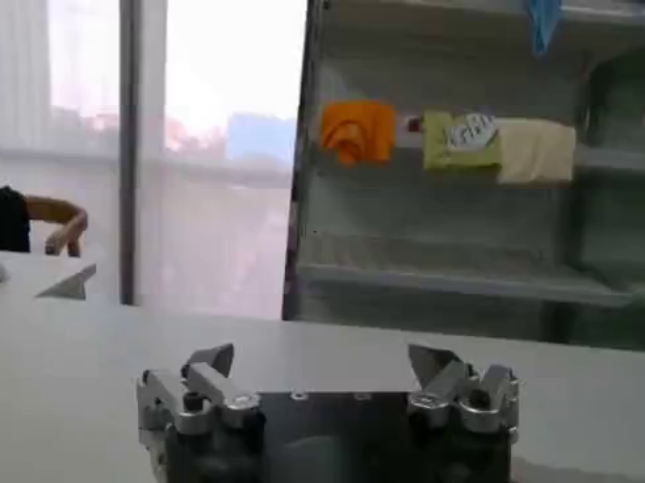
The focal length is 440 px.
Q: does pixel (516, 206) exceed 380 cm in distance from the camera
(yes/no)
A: no
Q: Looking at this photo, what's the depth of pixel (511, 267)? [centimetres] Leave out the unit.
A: 134
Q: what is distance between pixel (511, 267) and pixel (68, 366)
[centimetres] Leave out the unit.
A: 123
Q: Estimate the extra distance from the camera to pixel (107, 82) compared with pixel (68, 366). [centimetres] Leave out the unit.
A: 122
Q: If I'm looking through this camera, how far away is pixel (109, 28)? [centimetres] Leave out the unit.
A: 161
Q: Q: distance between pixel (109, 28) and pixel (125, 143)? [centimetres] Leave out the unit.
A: 44
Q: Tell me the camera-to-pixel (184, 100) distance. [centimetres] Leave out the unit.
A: 165
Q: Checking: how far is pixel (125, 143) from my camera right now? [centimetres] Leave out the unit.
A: 167
